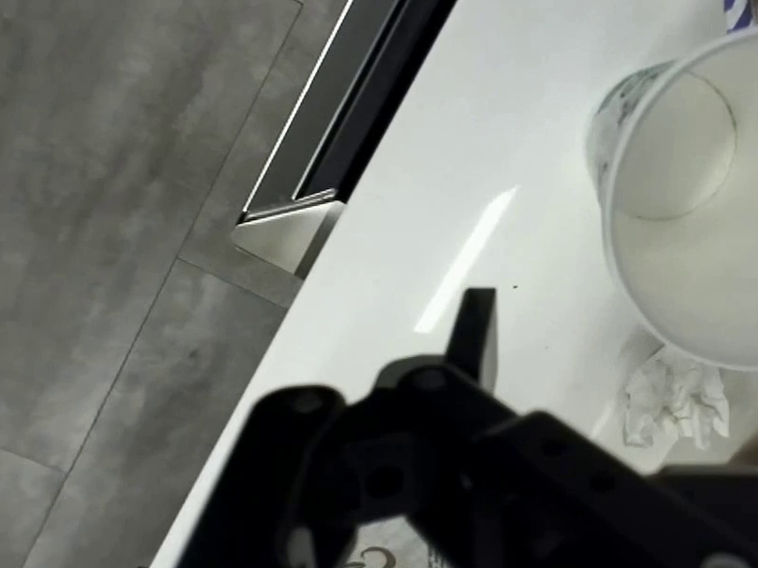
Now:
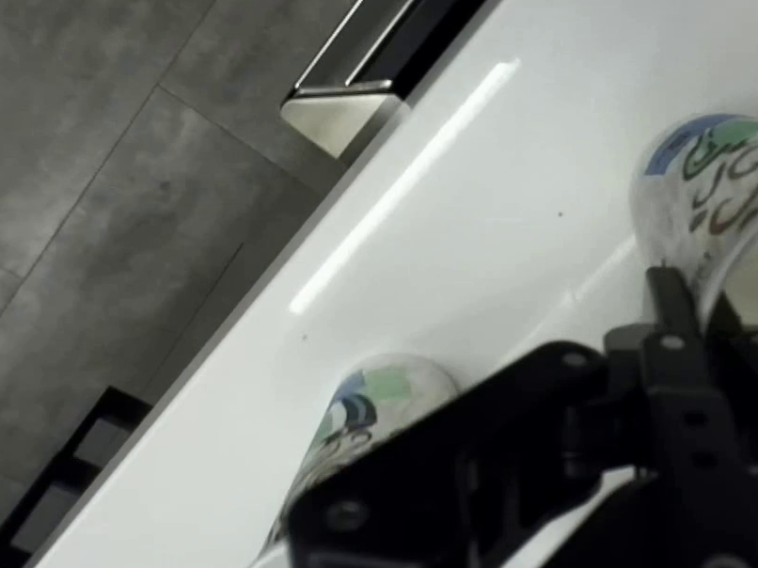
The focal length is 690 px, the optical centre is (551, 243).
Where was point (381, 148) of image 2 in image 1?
[325, 246]
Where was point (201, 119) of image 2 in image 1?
[221, 283]
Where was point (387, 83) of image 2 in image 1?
[332, 192]
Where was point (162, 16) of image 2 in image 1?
[174, 193]
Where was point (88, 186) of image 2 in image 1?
[121, 367]
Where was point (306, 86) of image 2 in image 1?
[255, 209]
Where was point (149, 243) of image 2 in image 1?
[184, 413]
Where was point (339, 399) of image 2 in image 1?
hidden
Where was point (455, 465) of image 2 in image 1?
on the gripper
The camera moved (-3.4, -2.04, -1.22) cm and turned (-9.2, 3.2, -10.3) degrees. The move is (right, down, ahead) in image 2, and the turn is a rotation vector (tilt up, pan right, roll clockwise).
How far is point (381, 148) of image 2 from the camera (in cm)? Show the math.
Match in image 1: (325, 246)
Lens distortion: small
Corrected for the turn = (325, 246) rotated by (9.2, -3.2, 10.3) degrees = (291, 88)
Disparity in x = 291 - 381 = -90 px
Pixels from centre = 291 - 551 = -260 px
Depth = (focal length * move right - pixels from centre * move ahead) / disparity = (690 * (-3.4) - (-260) * (-1.22)) / (-90) = (-2346 - 317.2) / (-90) = -2663.2 / (-90) = 29.6 cm
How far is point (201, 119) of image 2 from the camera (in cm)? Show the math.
Match in image 1: (221, 283)
Lens distortion: small
Corrected for the turn = (221, 283) rotated by (9.2, -3.2, 10.3) degrees = (177, 106)
Disparity in x = 177 - 201 = -24 px
Pixels from centre = 177 - 551 = -374 px
Depth = (focal length * move right - pixels from centre * move ahead) / disparity = (690 * (-3.4) - (-374) * (-1.22)) / (-24) = (-2346 - 456.28) / (-24) = -2802.28 / (-24) = 116.8 cm
